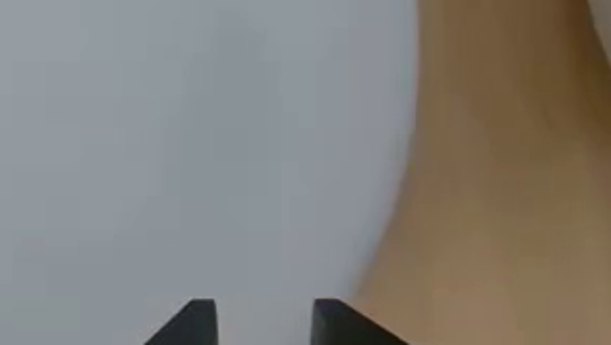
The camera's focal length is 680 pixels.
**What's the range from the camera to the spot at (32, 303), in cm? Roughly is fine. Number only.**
17

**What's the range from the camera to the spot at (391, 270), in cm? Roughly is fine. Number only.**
18

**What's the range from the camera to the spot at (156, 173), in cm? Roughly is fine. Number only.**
17

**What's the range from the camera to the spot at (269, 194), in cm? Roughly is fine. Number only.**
17

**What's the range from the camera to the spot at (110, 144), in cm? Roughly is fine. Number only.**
17

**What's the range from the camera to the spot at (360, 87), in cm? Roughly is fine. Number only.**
16

